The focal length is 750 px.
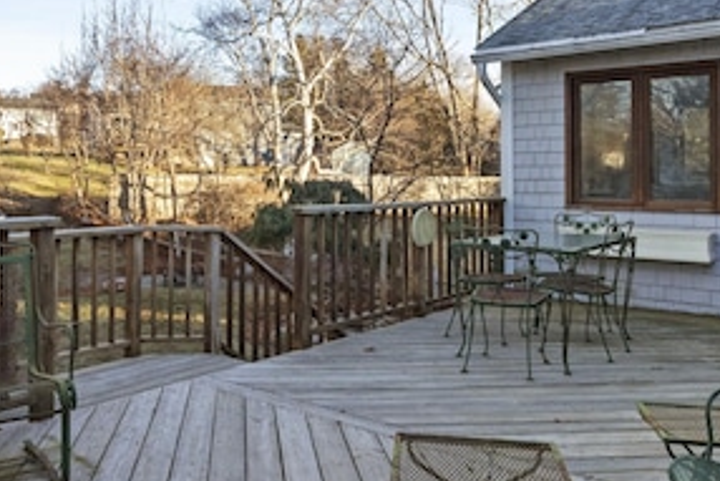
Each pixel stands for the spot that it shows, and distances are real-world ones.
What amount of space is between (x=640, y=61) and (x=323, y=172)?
26.9ft

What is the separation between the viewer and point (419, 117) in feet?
50.8

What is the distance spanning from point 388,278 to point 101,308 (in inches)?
187

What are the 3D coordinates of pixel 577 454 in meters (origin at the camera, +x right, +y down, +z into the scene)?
(0.89, 0.87, 3.35)

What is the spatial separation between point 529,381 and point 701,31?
3213 millimetres

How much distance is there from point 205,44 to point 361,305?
9206 millimetres

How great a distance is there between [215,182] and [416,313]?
6.90 metres

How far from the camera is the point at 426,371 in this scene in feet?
15.2

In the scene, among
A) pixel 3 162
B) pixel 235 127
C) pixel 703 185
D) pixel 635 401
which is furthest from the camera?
pixel 3 162

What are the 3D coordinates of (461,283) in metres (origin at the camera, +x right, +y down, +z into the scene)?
(0.70, 0.28, 5.43)

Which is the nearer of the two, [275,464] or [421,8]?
[275,464]

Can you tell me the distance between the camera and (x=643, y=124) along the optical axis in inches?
255

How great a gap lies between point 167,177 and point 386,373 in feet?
28.0

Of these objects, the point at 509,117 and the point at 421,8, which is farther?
the point at 421,8

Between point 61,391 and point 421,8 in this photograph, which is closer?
point 61,391

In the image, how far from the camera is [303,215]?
17.2 ft

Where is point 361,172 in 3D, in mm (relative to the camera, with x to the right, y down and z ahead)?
(-15, -1372, 14494)

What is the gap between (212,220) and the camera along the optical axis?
12.2 metres

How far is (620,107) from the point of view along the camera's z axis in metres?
6.61

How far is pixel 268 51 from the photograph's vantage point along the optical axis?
14.2 meters

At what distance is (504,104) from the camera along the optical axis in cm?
723

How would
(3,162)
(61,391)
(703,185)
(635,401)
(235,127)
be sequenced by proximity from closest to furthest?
(61,391) → (635,401) → (703,185) → (235,127) → (3,162)

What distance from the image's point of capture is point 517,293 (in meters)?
5.34
